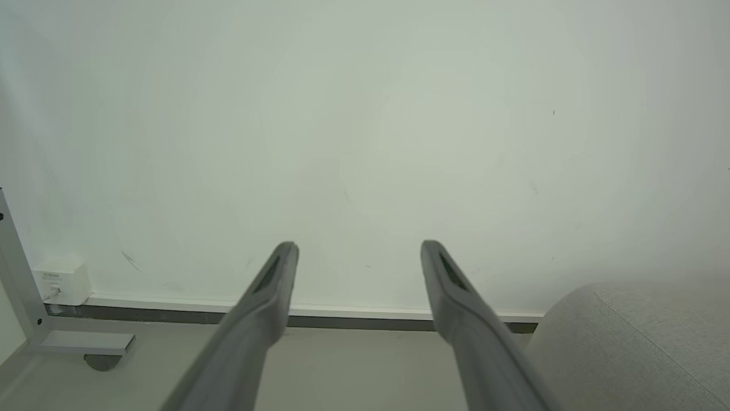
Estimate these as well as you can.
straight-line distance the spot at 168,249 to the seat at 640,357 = 87cm
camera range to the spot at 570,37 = 60cm
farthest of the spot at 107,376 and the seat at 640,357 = the spot at 107,376
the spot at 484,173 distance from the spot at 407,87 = 25cm
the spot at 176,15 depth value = 51cm
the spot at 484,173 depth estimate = 68cm
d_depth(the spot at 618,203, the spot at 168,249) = 11cm
